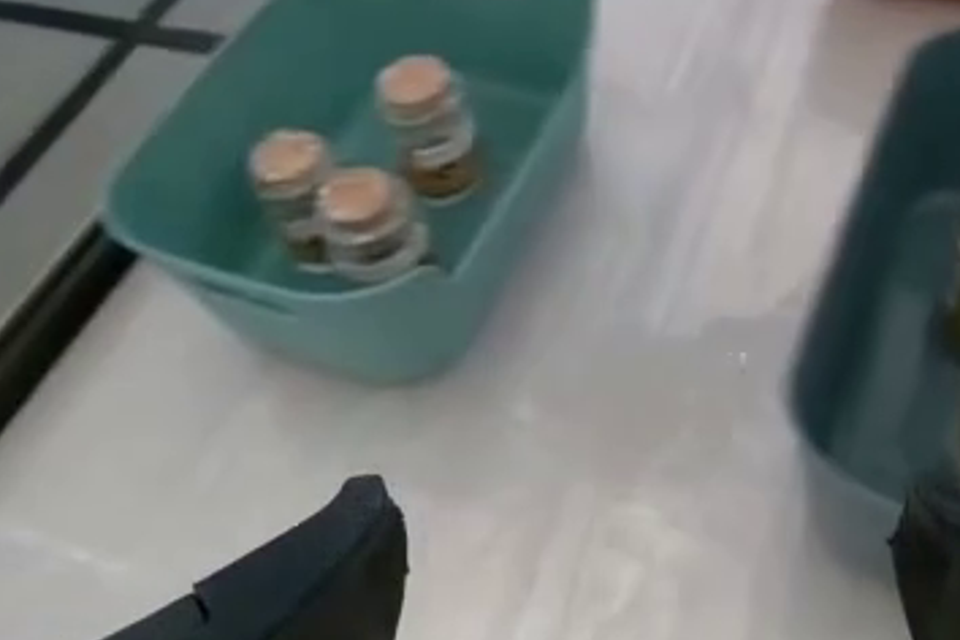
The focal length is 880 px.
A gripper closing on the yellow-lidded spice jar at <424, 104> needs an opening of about 3.4 cm.
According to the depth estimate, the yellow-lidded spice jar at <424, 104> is 36.8 cm from the camera.
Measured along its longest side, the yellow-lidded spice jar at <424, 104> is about 6.4 cm.
